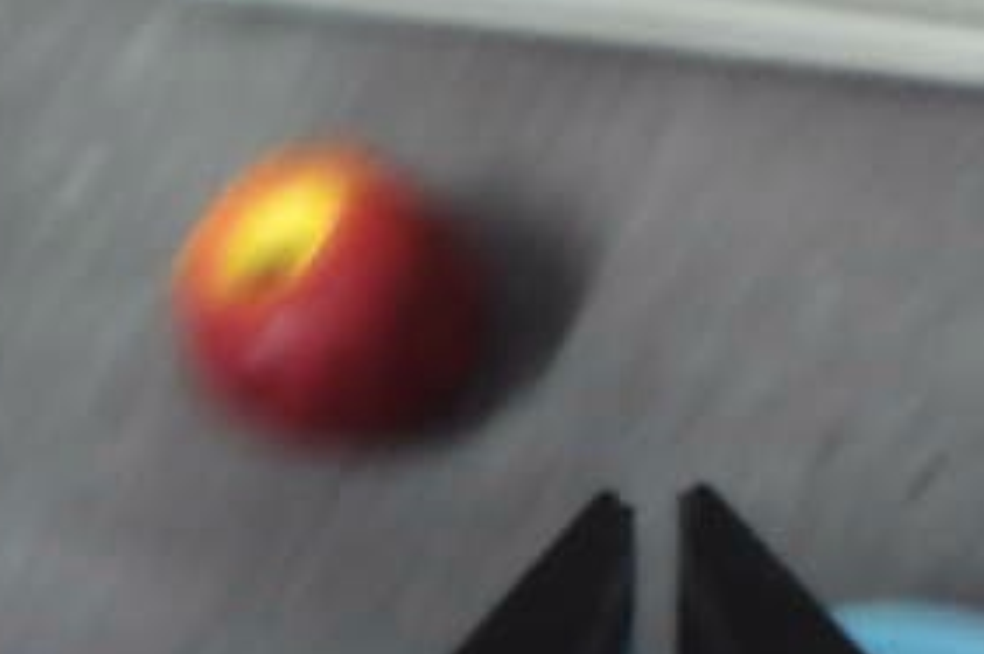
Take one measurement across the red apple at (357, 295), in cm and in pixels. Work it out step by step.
Actual size ≈ 7.3 cm
Edges: (173, 295), (481, 295)
Apparent size = 481 − 173 = 308 px
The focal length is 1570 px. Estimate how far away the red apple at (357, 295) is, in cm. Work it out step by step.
Distance = focal length × actual size / apparent size = 1570 × 7.3 / 308 = 37.2 cm
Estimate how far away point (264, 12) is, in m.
0.532
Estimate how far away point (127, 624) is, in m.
0.395
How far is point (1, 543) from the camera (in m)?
0.422
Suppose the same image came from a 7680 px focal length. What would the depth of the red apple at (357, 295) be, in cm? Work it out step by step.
Distance = focal length × actual size / apparent size = 7680 × 7.3 / 308 = 182.0 cm
